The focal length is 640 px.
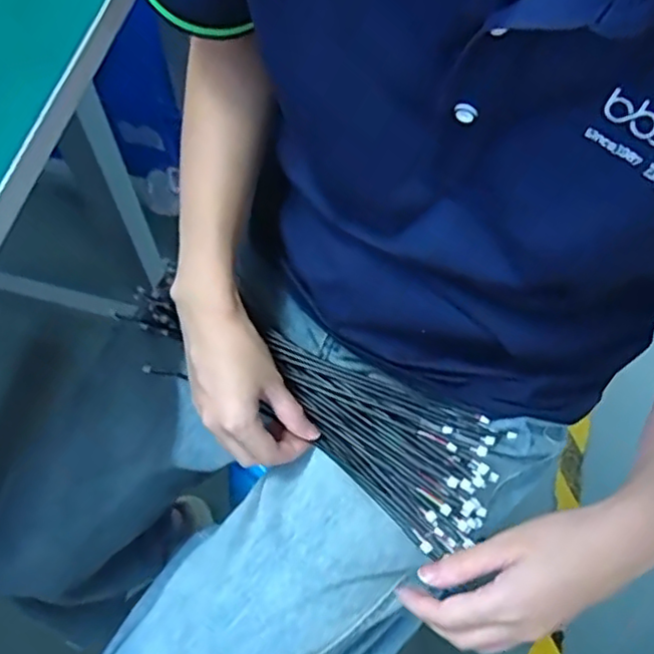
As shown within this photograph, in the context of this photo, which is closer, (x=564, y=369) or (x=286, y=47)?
(x=286, y=47)

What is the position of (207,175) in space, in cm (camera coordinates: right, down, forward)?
(-7.9, -9.8, 43.0)

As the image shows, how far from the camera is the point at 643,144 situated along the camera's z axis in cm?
29.3

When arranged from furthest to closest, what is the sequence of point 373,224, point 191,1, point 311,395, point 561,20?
1. point 311,395
2. point 373,224
3. point 191,1
4. point 561,20

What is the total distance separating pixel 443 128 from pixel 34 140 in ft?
0.70

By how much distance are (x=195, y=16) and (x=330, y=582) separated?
0.34 meters

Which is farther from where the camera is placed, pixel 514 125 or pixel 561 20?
pixel 514 125

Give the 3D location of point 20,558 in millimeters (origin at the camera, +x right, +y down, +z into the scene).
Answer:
(-245, 185, 487)

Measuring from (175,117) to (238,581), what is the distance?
778 millimetres

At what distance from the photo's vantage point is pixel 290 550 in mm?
417

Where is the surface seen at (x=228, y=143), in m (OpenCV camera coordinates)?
(-0.065, -0.117, 0.431)

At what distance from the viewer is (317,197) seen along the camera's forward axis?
1.331 feet

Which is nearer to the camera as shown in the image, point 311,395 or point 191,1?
point 191,1

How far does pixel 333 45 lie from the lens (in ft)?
1.04

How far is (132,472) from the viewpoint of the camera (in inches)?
19.75

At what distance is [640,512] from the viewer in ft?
1.09

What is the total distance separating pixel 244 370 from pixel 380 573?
163 millimetres

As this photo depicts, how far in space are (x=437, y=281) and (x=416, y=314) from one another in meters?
0.03

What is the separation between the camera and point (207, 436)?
1.712 ft

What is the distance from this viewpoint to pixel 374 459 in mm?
444

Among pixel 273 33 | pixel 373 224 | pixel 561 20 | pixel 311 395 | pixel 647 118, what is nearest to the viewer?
pixel 561 20

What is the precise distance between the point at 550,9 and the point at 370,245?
0.611 ft

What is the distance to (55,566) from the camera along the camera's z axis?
19.35 inches
